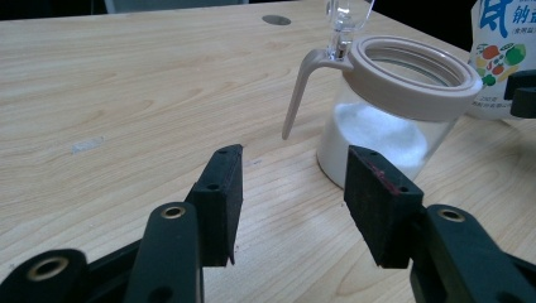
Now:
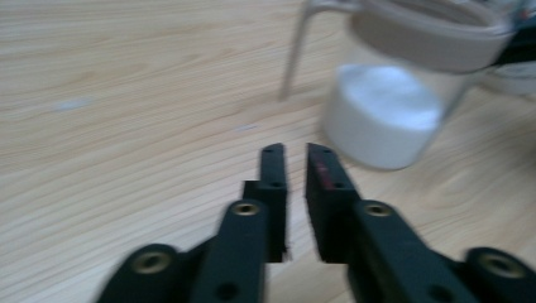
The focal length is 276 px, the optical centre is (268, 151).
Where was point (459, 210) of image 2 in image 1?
hidden
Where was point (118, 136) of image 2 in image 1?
[134, 176]
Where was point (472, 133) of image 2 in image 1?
[455, 159]
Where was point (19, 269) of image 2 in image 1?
out of view
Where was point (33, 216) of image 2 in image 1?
hidden
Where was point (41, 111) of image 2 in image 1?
[59, 153]
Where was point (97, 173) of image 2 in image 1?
[119, 214]
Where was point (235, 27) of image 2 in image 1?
[233, 59]
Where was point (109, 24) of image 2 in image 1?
[114, 60]
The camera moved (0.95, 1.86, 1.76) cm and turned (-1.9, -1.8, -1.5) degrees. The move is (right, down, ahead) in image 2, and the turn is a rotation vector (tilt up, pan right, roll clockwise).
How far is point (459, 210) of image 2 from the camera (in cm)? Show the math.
Same point in image 1: hidden, so can't triangulate
Estimated depth ≈ 16.8 cm
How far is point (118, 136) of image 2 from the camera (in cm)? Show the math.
Same point in image 1: (134, 176)
Lens distortion: small
Without the rotation = (134, 176) rotated by (1.9, 1.8, 1.5) degrees = (144, 163)
Disparity in y = 163 − 136 = 27 px
Pixels from centre = 163 − 151 = 12 px
Depth = (focal length × move down − pixels from centre × move ahead) / disparity = (276 × 1.86 − 12 × 1.76) / 27 = (513.36 − 21.12) / 27 = 492.24 / 27 = 18.2 cm
